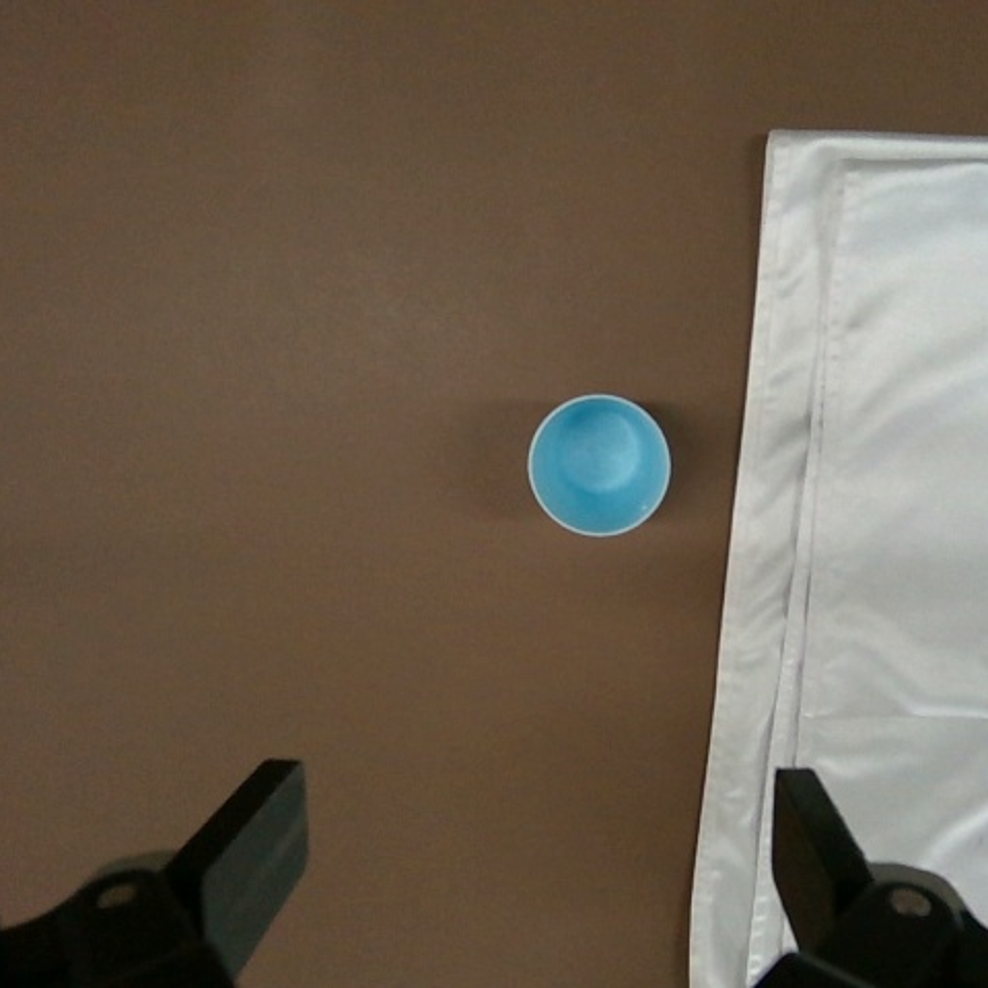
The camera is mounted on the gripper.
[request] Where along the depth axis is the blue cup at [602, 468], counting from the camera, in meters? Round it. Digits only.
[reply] 0.51
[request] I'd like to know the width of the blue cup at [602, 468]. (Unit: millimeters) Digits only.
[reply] 87
